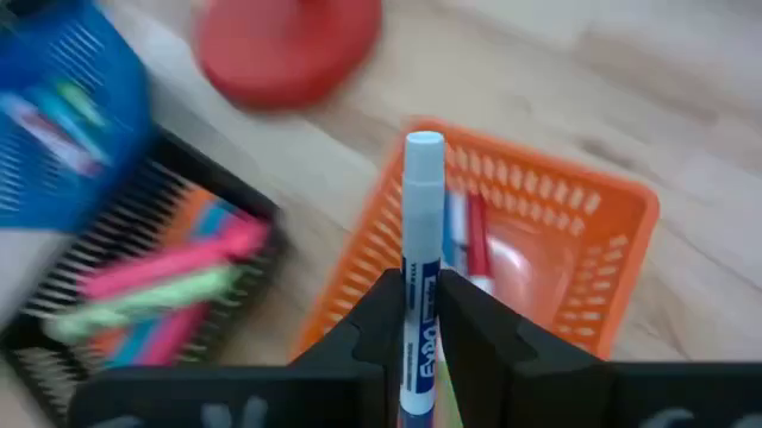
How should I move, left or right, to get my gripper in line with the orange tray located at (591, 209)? Right, I think.
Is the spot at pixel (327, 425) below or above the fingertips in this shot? The spot at pixel (327, 425) appears below the fingertips in the shot.
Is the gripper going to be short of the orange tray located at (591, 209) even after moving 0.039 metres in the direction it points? yes
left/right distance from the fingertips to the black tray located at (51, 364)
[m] 0.199 metres to the left, roughly.
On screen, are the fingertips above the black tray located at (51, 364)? Yes.
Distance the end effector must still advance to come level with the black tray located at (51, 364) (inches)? Around 3.0 inches forward.
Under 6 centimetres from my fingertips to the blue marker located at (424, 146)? yes
